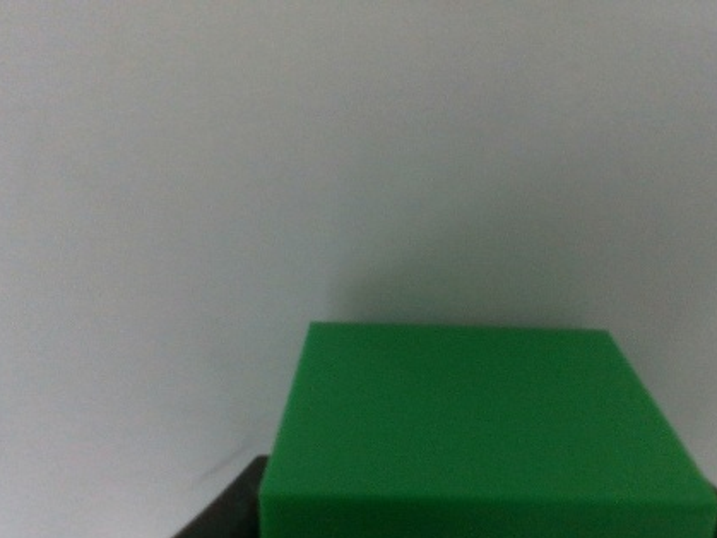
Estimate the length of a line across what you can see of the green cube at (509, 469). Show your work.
Real size ~ 5.1 cm
Endpoints: (266, 469), (699, 469)
Size in the image = 699 - 266 = 433 px
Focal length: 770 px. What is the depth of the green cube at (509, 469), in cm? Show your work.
Distance = focal length * real size / size in the image = 770 * 5.1 / 433 = 9.1 cm
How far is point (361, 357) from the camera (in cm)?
11.5
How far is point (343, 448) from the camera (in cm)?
9.1
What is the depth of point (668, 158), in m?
0.122
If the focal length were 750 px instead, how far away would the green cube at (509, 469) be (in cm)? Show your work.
Distance = focal length * real size / size in the image = 750 * 5.1 / 433 = 8.8 cm
